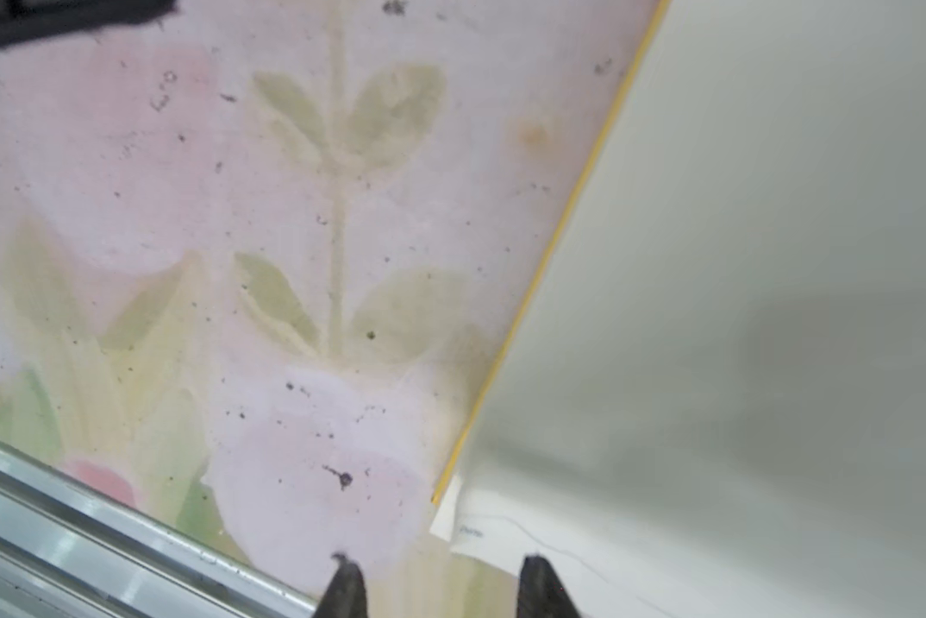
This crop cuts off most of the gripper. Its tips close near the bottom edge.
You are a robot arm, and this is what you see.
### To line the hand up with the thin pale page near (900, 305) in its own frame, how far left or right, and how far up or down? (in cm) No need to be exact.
7 cm to the right, 4 cm up.

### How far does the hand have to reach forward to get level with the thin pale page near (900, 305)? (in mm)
14 mm.

